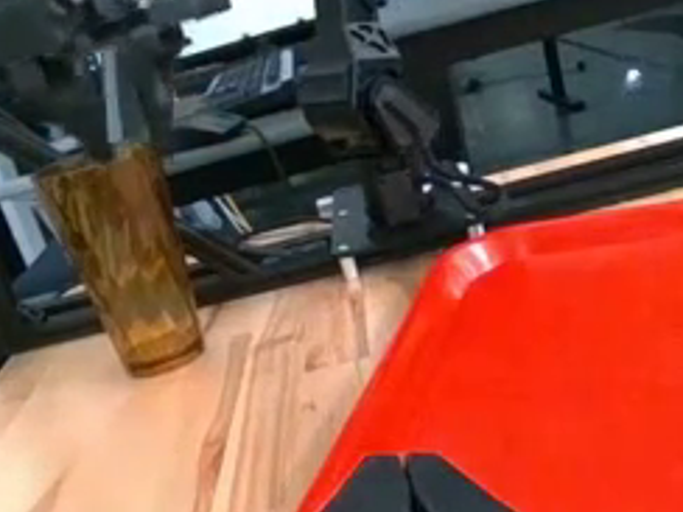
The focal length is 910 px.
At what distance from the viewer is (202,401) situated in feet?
1.951

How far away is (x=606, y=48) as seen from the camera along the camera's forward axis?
3.849m

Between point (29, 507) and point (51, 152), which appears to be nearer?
point (29, 507)

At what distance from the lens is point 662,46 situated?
12.203ft

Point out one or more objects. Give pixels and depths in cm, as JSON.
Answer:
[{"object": "cup", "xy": [130, 250], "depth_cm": 64.5}]

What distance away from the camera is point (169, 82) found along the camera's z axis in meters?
0.604

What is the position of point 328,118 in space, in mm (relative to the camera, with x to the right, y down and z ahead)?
(-10, -105, 716)

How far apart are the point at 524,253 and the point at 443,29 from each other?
19.19 inches

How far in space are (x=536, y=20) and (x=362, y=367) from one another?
659 millimetres

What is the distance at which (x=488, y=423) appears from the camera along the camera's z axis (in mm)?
475

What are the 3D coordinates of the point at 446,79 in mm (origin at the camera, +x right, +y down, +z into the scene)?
(125, -208, 1110)

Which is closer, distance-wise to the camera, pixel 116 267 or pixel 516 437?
pixel 516 437

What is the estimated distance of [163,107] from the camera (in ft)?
1.995

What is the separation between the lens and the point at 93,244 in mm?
642

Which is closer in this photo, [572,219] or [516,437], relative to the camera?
[516,437]

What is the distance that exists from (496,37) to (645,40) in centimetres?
291.5

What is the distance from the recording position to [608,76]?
12.293 ft

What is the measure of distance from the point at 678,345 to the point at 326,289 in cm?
30.7
